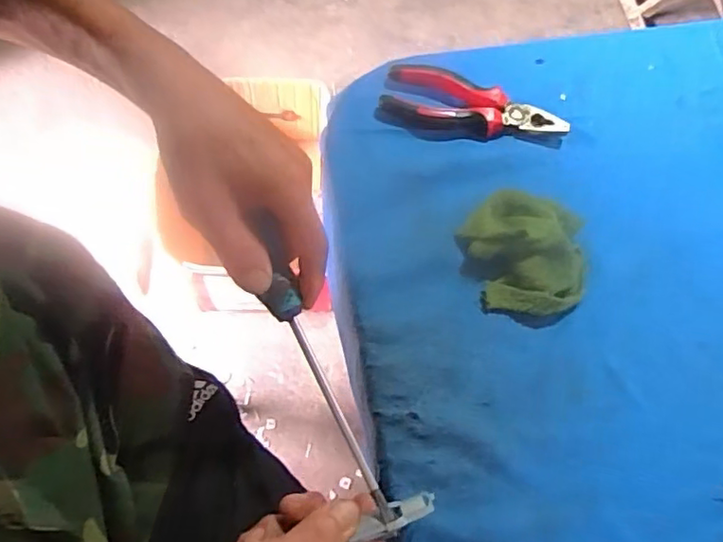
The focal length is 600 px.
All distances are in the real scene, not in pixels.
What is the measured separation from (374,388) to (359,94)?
0.847 feet

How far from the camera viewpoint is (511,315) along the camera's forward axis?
0.46m

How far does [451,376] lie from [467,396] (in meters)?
0.02

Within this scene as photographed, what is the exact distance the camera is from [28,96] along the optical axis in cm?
120.2

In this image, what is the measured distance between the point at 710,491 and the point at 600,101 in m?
0.33

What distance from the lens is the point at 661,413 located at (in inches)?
17.19

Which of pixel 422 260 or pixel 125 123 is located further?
pixel 125 123

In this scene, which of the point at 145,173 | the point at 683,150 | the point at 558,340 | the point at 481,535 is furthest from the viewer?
the point at 145,173

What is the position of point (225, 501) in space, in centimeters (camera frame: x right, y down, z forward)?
(-10.5, 17.7, 46.4)

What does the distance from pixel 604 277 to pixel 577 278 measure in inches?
1.23

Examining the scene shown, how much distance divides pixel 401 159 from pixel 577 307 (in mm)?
185

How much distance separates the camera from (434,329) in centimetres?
45.5

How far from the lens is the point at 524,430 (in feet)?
1.40

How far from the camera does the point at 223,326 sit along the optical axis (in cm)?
107.7

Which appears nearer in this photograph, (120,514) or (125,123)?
(120,514)

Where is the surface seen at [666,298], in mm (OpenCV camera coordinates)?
(239, 22, 474)

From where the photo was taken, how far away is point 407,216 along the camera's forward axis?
486mm

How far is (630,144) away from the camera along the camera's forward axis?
1.724ft

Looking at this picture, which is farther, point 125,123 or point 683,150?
point 125,123

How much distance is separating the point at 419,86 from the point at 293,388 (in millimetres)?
663

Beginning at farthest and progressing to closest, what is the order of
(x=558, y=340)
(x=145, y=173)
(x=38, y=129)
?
1. (x=38, y=129)
2. (x=145, y=173)
3. (x=558, y=340)

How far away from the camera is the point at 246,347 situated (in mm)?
1071

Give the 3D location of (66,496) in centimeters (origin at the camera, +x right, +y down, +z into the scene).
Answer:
(-19.6, 15.0, 40.2)
